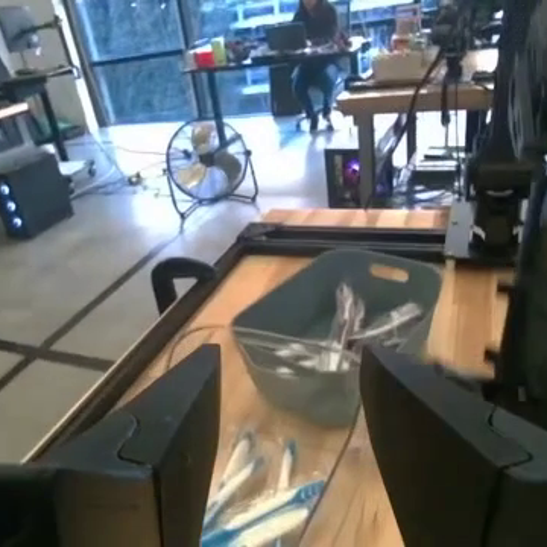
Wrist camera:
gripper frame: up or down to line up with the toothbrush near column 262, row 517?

down

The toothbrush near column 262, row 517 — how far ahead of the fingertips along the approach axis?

about 194 millimeters

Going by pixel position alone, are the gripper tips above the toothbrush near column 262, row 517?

yes

